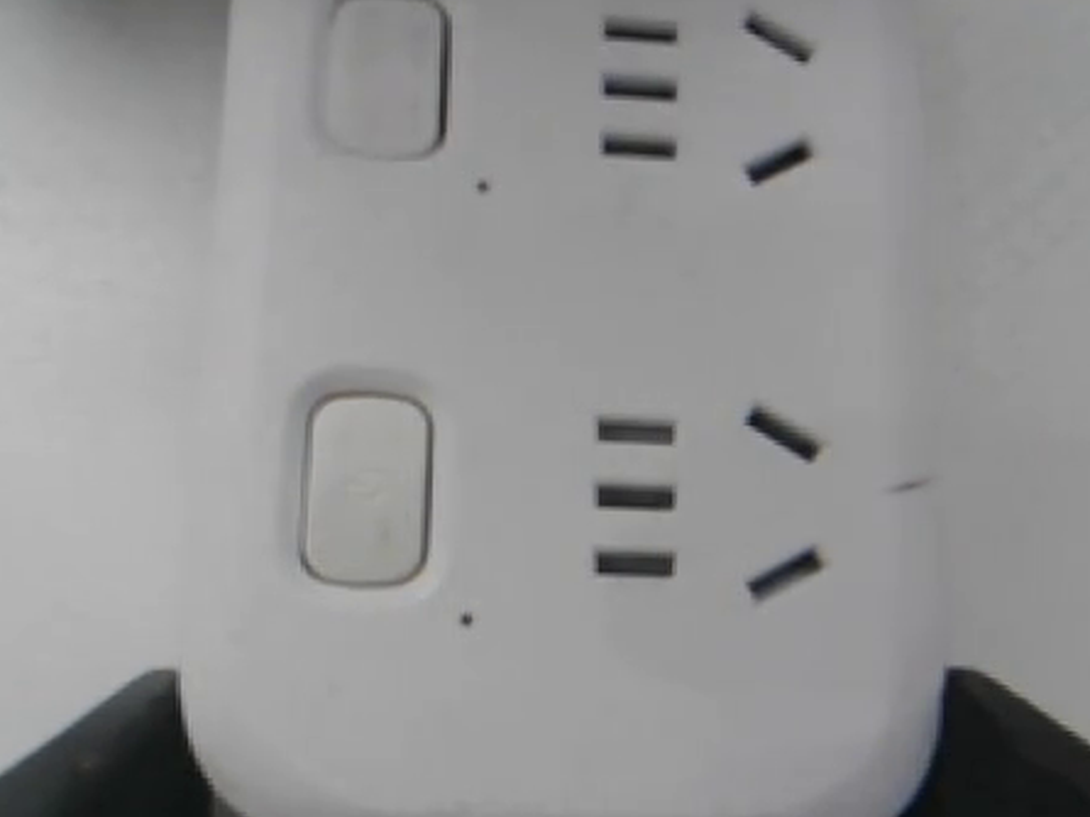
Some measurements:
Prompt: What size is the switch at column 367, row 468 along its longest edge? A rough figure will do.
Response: 18 millimetres

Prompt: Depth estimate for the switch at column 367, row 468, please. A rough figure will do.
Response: 110 millimetres

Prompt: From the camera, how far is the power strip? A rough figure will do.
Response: 108 millimetres

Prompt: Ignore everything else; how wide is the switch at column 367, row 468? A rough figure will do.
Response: 11 millimetres

